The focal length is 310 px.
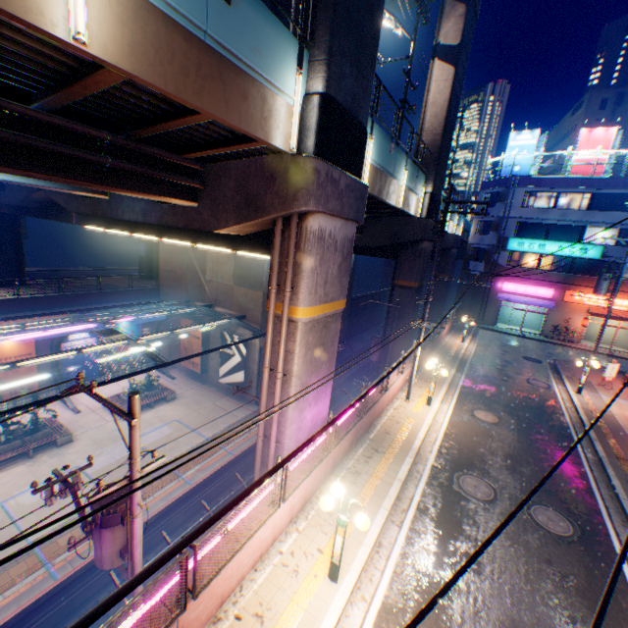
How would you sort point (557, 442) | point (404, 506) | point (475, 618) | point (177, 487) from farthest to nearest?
point (177, 487), point (557, 442), point (404, 506), point (475, 618)

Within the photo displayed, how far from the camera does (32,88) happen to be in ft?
20.3

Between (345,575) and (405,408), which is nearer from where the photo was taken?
(345,575)

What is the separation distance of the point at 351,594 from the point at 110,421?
1992cm

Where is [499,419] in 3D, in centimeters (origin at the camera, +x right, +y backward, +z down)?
(898, -1516, 509)

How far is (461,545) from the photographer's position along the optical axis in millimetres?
8312

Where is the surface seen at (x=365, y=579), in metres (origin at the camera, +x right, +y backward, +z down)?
(1.17, -7.16, 6.05)

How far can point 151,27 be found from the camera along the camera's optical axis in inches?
197

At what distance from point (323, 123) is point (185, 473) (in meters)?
17.9

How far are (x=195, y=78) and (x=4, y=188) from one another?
20331mm

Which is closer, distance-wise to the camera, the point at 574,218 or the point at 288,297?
the point at 288,297

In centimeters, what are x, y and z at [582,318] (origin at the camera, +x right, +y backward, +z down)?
(2643, -3092, 43)

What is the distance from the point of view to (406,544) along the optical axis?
8156 mm

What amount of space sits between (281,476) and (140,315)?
17.6 meters

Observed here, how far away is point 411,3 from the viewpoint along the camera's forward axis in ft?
69.2

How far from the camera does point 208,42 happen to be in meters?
5.85

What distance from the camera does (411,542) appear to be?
27.0 ft

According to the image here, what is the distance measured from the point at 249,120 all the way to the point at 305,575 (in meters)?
10.2

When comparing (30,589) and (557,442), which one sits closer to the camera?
(30,589)

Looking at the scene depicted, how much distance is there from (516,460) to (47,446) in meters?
23.8

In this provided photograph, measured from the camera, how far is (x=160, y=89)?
5355mm

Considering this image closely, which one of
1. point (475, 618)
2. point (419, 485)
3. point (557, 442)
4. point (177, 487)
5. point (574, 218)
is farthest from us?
point (574, 218)

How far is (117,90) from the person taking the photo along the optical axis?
243 inches
